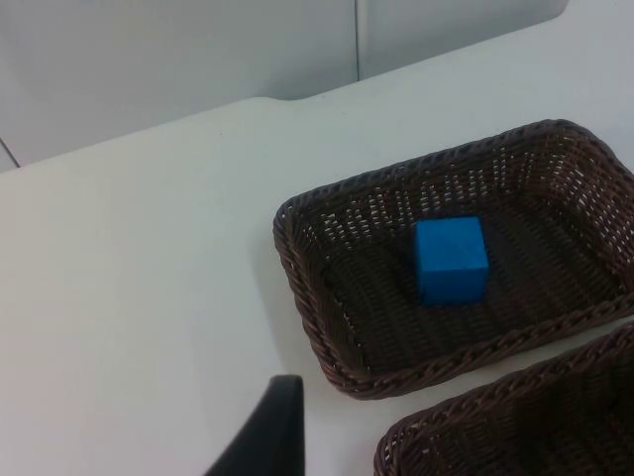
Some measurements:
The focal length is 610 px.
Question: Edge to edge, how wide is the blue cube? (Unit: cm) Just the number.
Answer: 5.5

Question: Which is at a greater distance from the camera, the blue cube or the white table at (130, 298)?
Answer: white table

